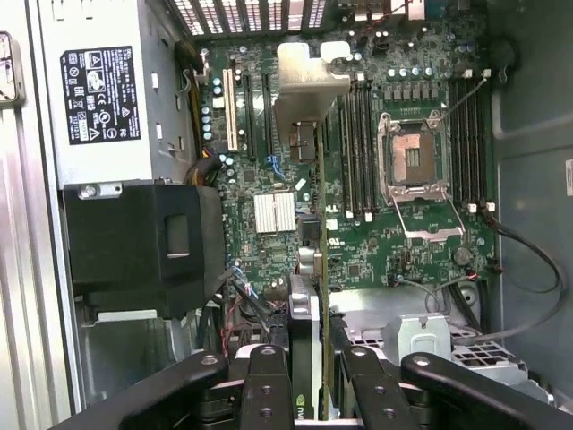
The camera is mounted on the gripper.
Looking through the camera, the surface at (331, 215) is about 15.5 in away.
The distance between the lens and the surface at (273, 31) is 14.6 in.
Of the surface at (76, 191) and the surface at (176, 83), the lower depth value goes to the surface at (76, 191).
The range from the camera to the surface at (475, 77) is 14.7 in.
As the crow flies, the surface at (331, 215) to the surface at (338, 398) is 11.6 in.
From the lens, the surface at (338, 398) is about 4.2 in away.
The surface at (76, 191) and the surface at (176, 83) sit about 5.7 in from each other.
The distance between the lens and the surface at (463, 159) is 15.3 in.
